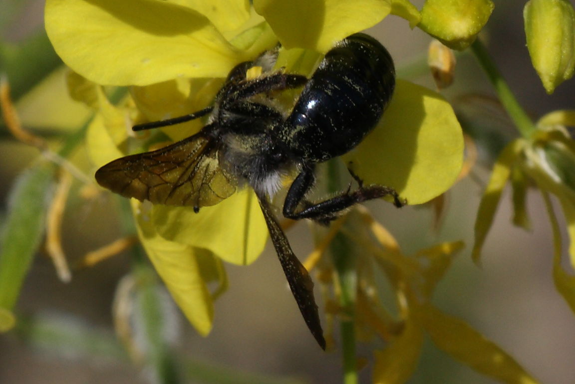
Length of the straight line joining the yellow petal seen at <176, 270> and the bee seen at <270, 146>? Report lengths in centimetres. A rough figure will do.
1

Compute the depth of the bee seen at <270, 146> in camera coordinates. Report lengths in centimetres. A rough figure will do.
7

